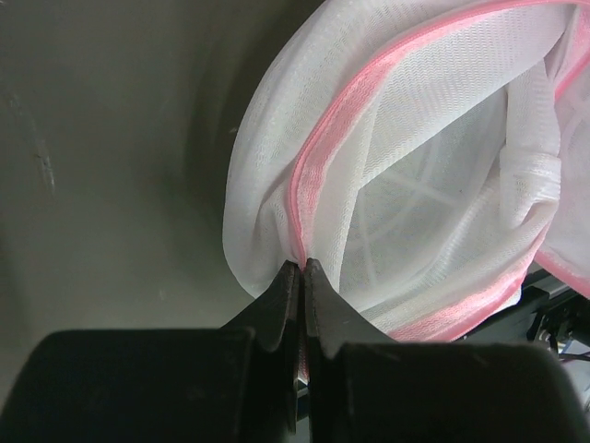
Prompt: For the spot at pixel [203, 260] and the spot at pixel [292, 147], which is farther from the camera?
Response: spot at pixel [203, 260]

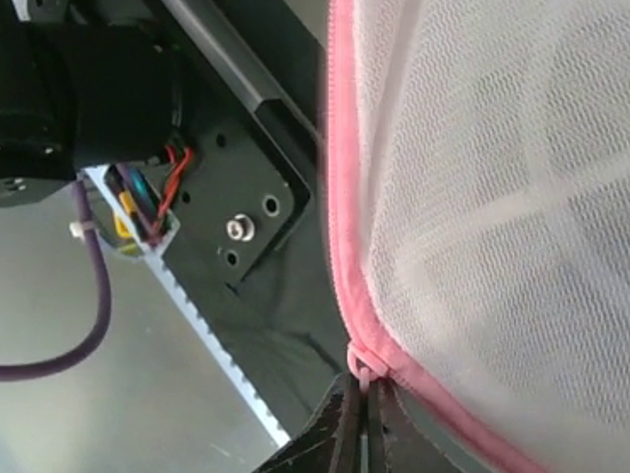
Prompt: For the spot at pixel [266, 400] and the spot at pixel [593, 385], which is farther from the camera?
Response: spot at pixel [266, 400]

